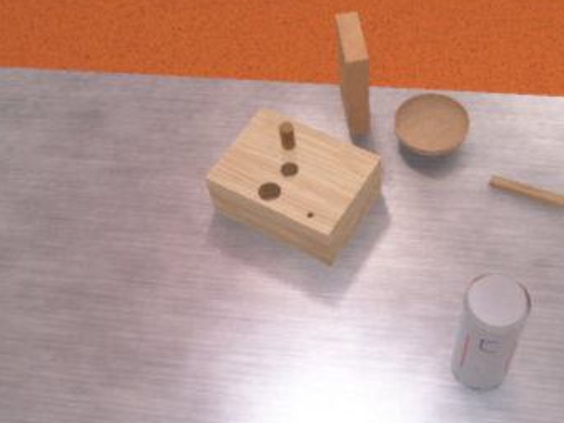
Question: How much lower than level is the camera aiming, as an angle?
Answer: Around 55 deg.

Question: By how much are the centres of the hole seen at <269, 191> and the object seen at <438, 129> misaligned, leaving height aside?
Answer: Around 205 millimeters.

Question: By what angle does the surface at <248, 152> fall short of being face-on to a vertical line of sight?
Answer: Around 0 deg.

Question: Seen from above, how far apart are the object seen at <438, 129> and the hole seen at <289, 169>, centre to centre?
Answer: Around 174 millimeters.

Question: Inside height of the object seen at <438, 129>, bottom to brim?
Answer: Around 24 millimeters.

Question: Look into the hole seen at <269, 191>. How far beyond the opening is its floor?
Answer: Around 27 millimeters.

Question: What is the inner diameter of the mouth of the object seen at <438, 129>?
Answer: Around 81 millimeters.

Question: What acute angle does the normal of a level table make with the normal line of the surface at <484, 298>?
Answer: Around 0 deg.

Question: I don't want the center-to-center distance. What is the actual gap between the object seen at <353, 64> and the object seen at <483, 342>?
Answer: Around 274 millimeters.

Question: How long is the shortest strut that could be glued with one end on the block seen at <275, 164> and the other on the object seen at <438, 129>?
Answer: Around 52 millimeters.

